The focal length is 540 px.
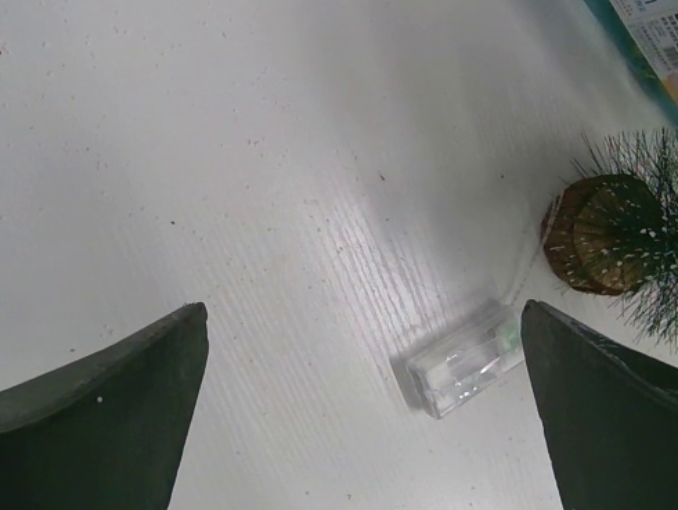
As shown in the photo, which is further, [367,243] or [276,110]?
[367,243]

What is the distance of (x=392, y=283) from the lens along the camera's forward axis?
0.30 meters

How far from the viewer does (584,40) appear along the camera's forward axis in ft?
1.15

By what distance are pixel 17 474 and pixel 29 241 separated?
0.19 metres

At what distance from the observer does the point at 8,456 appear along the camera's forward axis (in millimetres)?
70

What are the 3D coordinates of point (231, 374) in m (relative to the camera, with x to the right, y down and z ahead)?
(-0.052, 0.059, 0.270)

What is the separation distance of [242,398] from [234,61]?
165mm

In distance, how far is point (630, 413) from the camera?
86 mm

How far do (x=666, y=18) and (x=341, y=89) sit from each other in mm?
198

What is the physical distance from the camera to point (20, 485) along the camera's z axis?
0.237 feet

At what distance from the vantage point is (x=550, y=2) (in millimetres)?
338

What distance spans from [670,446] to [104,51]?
0.839 ft

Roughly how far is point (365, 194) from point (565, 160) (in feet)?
0.48

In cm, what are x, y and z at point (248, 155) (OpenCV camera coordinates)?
(-4.4, -4.9, 26.9)

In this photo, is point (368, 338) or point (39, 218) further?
point (368, 338)

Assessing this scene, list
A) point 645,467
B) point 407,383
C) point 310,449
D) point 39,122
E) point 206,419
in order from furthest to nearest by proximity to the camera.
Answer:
point 407,383 > point 310,449 > point 206,419 > point 39,122 > point 645,467

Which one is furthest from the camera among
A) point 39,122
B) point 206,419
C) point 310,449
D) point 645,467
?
point 310,449

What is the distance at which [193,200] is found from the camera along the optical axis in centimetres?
26.0

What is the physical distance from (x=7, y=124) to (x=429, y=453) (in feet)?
0.89

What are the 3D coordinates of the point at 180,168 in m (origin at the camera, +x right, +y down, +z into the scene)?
(-0.074, -0.041, 0.258)

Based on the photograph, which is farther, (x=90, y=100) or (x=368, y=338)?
(x=368, y=338)

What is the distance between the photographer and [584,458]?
0.10 meters

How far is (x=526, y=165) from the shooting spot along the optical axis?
33.5cm
